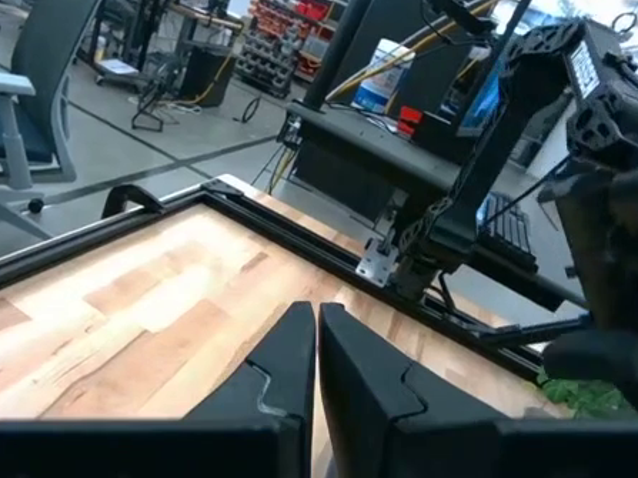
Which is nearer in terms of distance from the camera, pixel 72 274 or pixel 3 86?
pixel 72 274

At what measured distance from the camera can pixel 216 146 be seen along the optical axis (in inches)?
143.68

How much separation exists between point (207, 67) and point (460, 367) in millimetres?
4055

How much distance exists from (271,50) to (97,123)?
2.349m

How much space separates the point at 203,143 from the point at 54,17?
2.108 metres

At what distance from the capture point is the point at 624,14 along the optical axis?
15.146ft

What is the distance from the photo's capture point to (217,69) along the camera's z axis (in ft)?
13.836

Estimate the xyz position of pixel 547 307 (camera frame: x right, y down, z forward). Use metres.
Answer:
(0.459, 0.139, 0.980)

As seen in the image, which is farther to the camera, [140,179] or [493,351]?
[140,179]

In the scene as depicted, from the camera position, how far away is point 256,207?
2.622 ft

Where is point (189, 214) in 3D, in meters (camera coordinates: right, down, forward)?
(-0.202, -0.038, 0.701)

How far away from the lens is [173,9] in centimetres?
386.8

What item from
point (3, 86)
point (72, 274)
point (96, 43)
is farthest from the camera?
point (96, 43)

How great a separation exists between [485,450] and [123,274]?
20.82 inches

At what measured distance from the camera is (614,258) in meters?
0.377

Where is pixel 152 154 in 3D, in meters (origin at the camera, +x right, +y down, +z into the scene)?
(-1.115, -0.562, 2.987)

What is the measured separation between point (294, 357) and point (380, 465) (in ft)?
0.069

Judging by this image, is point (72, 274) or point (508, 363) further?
point (508, 363)

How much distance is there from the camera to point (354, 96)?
133.8cm

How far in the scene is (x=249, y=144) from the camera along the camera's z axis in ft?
13.221

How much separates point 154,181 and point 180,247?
2217 millimetres

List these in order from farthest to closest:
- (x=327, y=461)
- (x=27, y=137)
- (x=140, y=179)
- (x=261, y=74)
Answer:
(x=261, y=74) > (x=140, y=179) > (x=27, y=137) > (x=327, y=461)

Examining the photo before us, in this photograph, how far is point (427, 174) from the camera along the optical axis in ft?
3.290
